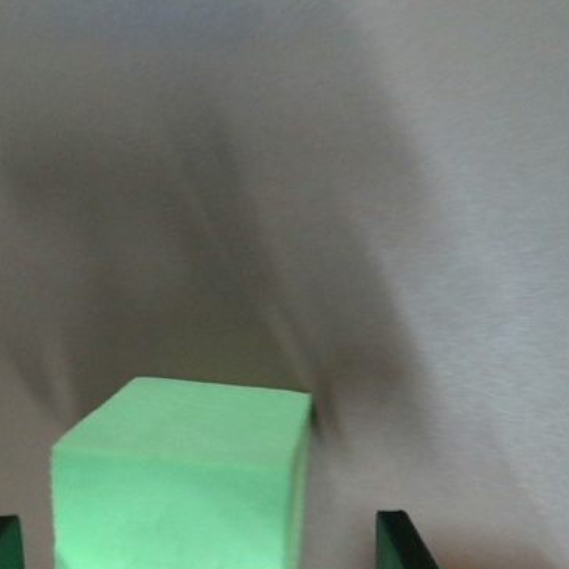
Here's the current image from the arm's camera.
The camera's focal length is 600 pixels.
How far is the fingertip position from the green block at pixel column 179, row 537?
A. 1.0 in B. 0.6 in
A

